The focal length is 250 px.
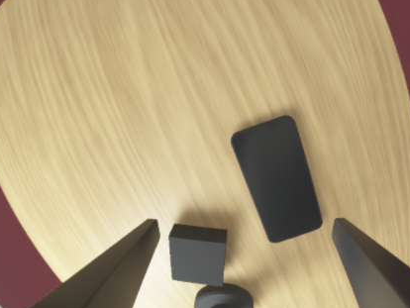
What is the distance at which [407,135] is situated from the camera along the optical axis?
8.87 inches

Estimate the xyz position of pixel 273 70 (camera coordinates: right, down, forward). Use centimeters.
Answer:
(6.8, -8.5, 23.4)

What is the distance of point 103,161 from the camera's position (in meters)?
0.291

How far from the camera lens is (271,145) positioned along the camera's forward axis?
0.247 m

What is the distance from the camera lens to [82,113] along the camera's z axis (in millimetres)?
278

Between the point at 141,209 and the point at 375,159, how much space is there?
11.54 inches

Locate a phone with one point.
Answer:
[278,178]

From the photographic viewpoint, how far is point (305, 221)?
26.6 centimetres

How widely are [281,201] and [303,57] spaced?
0.158 meters

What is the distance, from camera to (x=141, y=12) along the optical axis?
0.235 m

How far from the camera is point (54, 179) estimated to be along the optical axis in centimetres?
31.3

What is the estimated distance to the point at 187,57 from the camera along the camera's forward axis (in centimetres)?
24.2

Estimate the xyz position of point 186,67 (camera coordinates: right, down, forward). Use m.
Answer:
(-0.021, -0.089, 0.246)

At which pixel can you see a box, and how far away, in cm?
[197, 253], 27.5 cm
